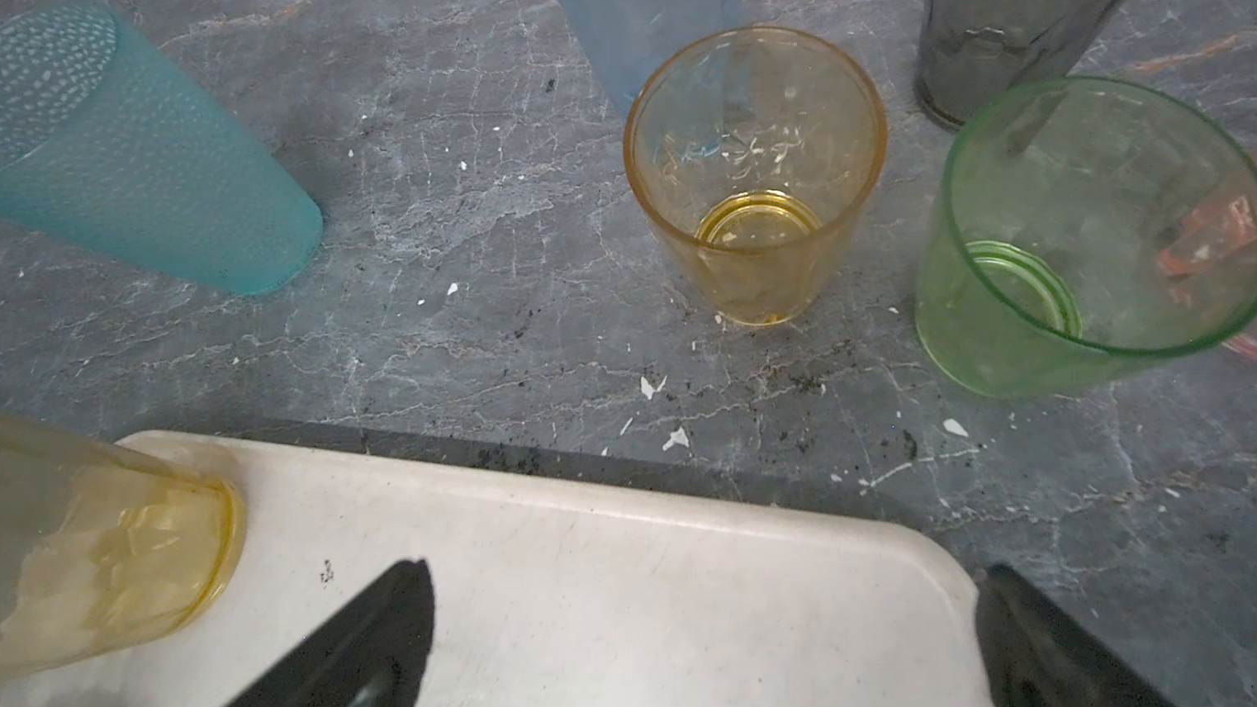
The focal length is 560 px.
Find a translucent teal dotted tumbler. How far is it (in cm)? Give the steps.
Location: (90, 144)
Edges: (94, 250), (167, 59)
Span in pixels = √((167 - 94)² + (250 - 59)²) = 204 px
Physical span ≈ 7.6 cm
Distance from the camera = focal length × physical span / span in pixels = 560 × 7.6 / 204 = 20.9 cm
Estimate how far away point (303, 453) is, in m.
0.235
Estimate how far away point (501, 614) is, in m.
0.210
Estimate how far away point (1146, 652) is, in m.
0.184
